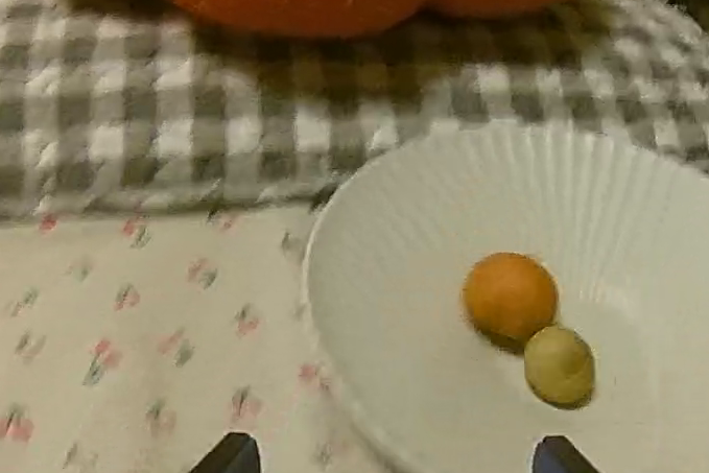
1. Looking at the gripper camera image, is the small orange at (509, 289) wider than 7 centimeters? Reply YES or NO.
NO
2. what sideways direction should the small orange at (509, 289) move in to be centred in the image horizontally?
left
